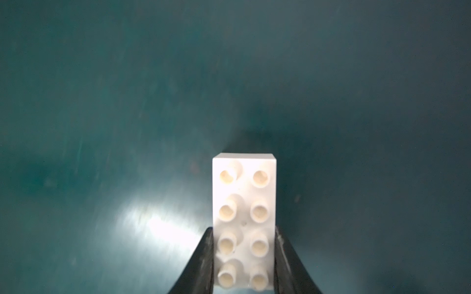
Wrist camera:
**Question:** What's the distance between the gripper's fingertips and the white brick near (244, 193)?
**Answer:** From the end effector fingertips to the white brick near (244, 193) it is 3.2 cm.

